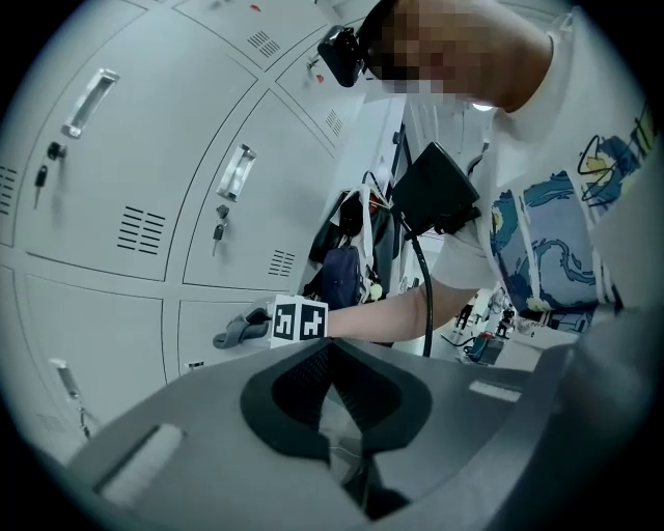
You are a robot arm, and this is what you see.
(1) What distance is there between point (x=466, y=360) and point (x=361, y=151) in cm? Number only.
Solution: 269.2
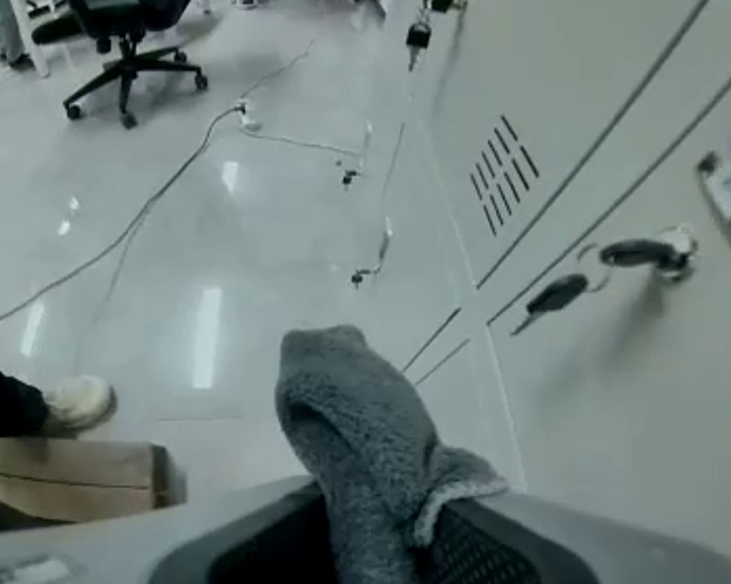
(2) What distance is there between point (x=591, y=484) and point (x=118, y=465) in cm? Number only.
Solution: 69.1
